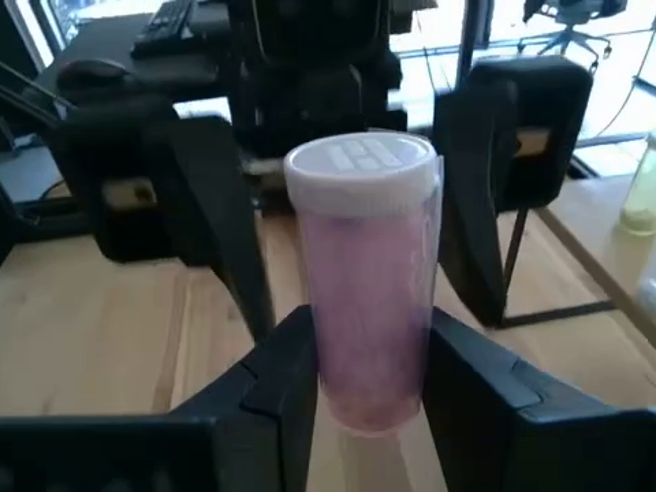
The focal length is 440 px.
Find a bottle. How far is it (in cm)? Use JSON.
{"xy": [365, 282], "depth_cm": 8.0}
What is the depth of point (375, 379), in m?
0.089
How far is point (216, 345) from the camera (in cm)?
41.0
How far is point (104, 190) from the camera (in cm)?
15.7
